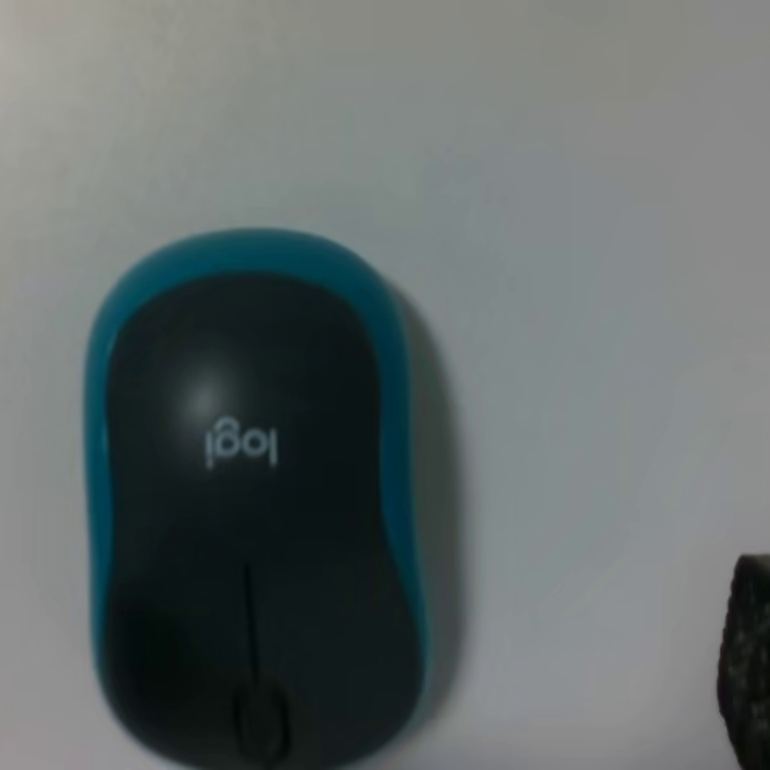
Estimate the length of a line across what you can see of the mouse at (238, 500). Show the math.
Real size ≈ 5.0 cm
Opposite edges: (89, 507), (412, 494)
Apparent size = √((412 − 89)² + (507 − 494)²) = 323 px
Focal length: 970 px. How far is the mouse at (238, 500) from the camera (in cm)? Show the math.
Distance from the camera = focal length × real size / apparent size = 970 × 5.0 / 323 = 15.0 cm
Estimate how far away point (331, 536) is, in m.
0.14
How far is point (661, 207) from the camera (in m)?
0.18
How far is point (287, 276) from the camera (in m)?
0.15
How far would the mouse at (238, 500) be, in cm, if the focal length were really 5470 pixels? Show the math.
Distance from the camera = focal length × real size / apparent size = 5470 × 5.0 / 323 = 84.7 cm
